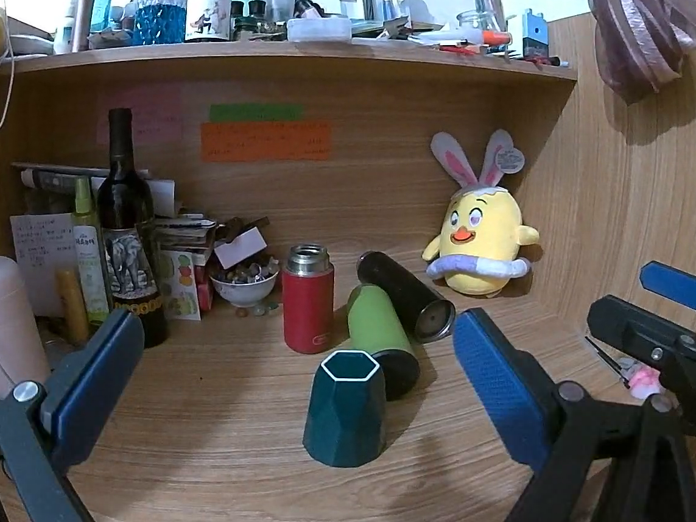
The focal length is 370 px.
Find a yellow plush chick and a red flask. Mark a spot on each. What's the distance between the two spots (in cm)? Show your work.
Yellow plush chick: at (481, 238), depth ~ 52.3 cm
Red flask: at (309, 306), depth ~ 42.0 cm
Offset in the image plane ~ 27.6 cm
Depth offset = 52.3 - 42.0 = 10.3 cm
Straight-line distance = sqrt(offset in the image plane**2 + depth offset**2) = sqrt(27.6**2 + 10.3**2) = 29.5 cm
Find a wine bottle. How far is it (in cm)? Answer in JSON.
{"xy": [129, 231], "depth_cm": 39.4}
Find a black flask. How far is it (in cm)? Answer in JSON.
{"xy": [405, 295], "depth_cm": 47.4}
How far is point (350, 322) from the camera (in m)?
0.435
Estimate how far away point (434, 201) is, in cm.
65.9
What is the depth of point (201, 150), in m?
0.582
